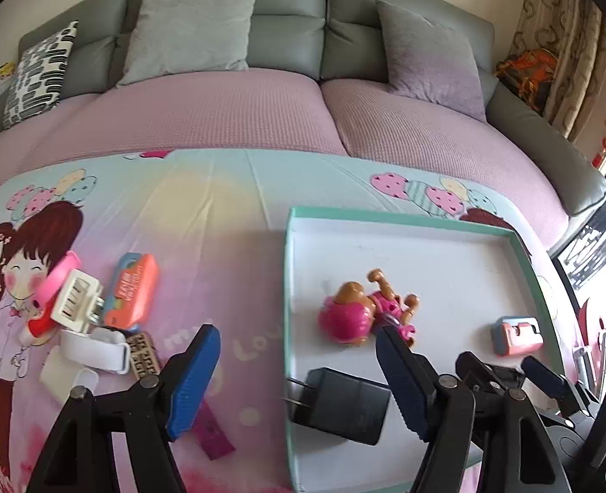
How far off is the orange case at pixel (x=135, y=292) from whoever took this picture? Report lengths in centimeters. about 17.6 centimeters
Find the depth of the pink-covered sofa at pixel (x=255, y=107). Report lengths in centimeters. about 44.8 centimeters
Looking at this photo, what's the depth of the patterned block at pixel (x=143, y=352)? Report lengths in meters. about 0.155 meters
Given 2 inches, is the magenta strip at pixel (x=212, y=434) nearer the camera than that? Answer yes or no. no
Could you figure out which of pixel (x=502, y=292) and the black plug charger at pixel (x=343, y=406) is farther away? pixel (x=502, y=292)
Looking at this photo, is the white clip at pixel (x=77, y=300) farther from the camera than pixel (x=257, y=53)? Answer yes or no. no
